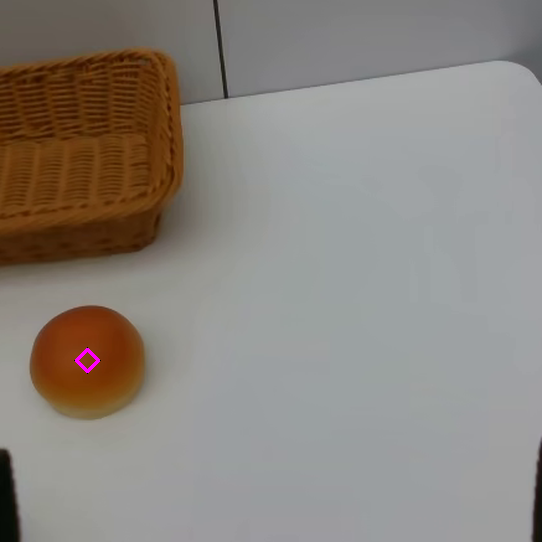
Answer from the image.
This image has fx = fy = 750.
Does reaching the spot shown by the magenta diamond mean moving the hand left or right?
Left.
